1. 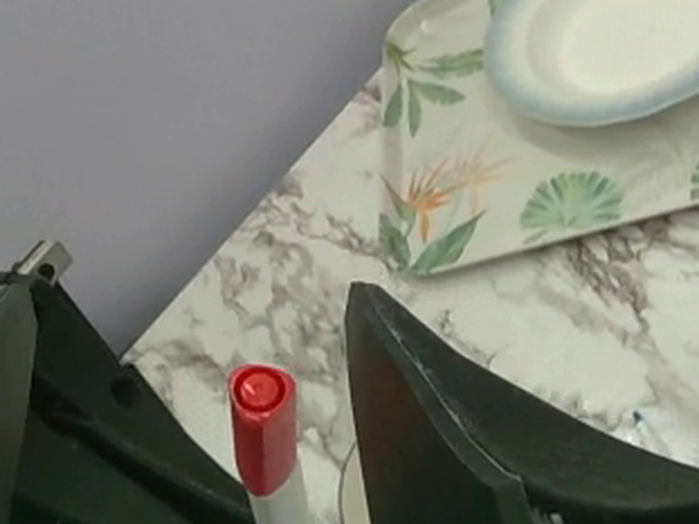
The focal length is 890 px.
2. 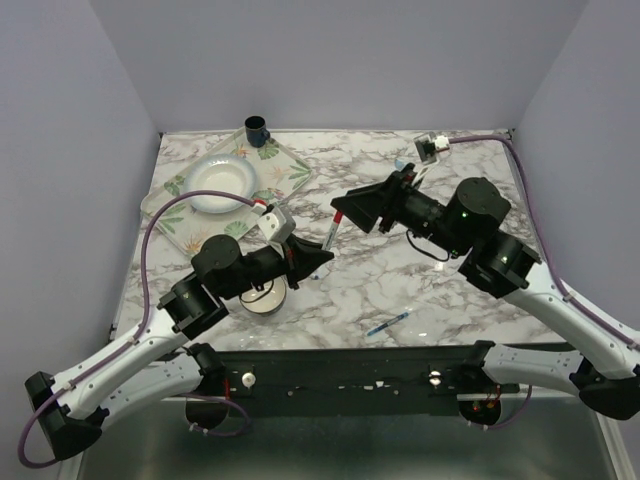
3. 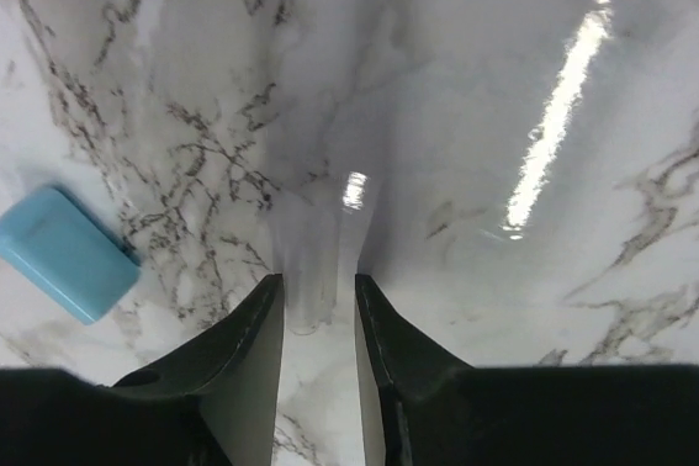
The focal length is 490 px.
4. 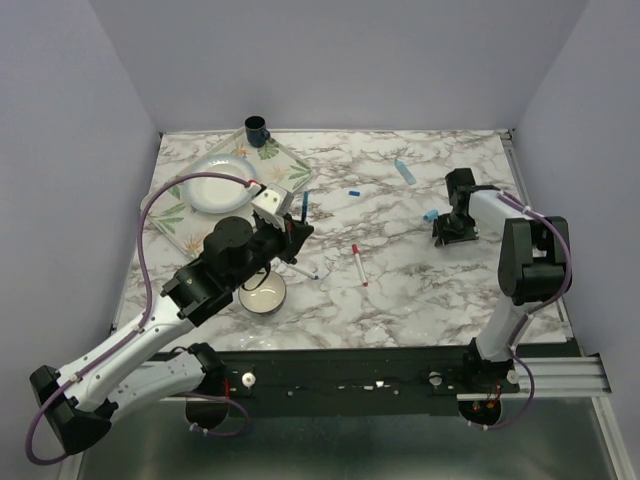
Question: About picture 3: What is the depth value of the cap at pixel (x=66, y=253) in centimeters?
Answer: 14.2

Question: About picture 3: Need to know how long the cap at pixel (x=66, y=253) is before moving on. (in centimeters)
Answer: 4.0

